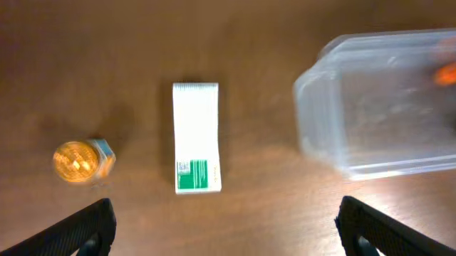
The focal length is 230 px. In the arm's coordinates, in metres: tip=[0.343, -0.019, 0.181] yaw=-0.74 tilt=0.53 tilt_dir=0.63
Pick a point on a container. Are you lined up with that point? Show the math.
Container: pixel (375, 111)
Going straight down, the gripper lands at: (210, 168)
Error right in the picture: about 0.227 m
Error up in the picture: about 0.073 m
Picture right, in the arm's axes = (cos(yaw), sin(yaw)) = (cos(-0.74), sin(-0.74)) = (0.738, -0.674)
Picture up, in the arm's axes = (-sin(yaw), cos(yaw)) = (0.674, 0.738)
Move = error right * picture right + error up * picture up = 0.227 * (0.738, -0.674) + 0.073 * (0.674, 0.738) = (0.217, -0.099) m
Goal = tip + move = (0.343, -0.019) + (0.217, -0.099) = (0.560, -0.118) m
Distance to move = sqrt(0.217^2 + (-0.099)^2) = 0.239 m
Lined up (within 0.02 m)? 0.239 >= 0.02, so no
